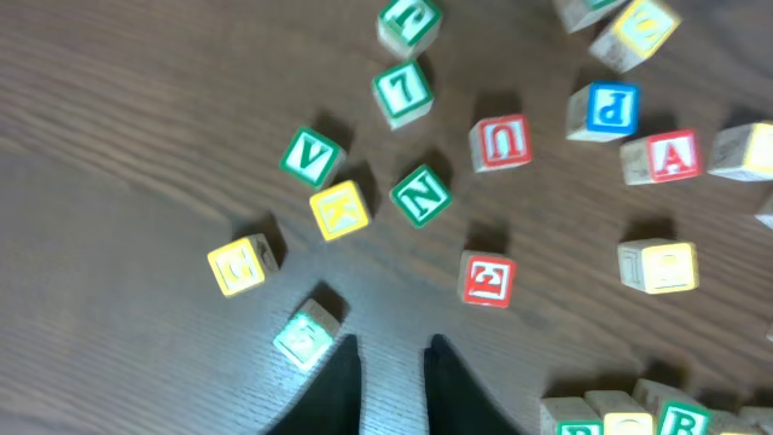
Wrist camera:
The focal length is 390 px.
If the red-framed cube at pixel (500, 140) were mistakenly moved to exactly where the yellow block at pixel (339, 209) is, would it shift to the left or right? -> left
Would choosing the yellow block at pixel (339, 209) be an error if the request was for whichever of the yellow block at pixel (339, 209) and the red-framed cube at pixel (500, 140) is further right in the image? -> yes
